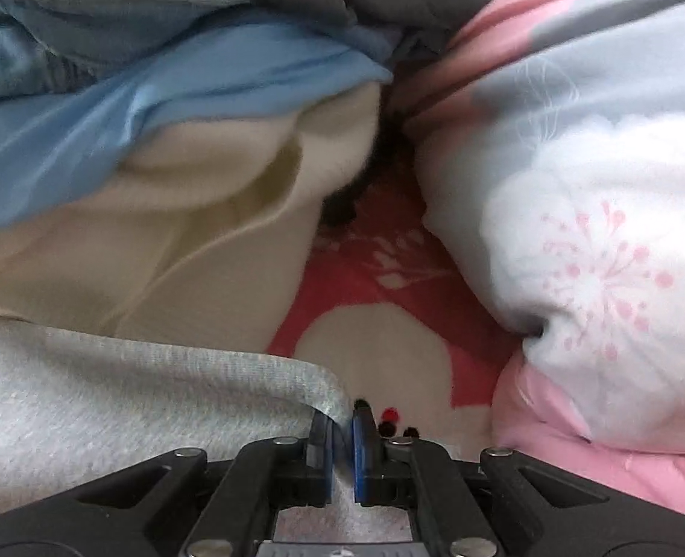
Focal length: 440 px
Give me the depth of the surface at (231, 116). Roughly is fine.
6 in

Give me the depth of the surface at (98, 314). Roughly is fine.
7 in

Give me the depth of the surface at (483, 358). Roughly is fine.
10 in

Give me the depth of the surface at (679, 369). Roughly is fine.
4 in

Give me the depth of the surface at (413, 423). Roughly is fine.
9 in

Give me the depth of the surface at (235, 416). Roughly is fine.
5 in

